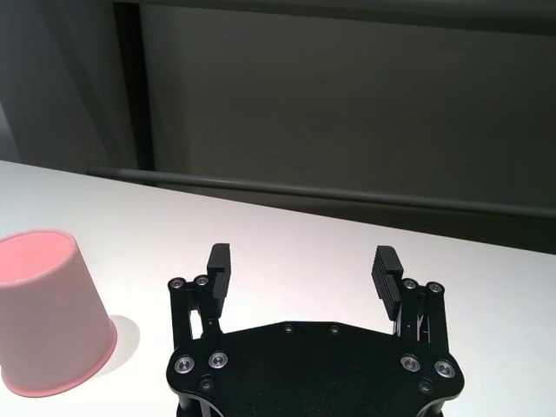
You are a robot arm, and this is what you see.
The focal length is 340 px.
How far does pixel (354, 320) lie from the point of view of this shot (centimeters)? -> 27.3 cm
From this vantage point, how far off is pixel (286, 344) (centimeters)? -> 11.1 cm
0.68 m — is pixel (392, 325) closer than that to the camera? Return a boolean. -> true
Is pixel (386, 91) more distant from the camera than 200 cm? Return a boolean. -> false
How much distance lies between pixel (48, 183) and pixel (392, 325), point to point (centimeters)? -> 43.2 cm
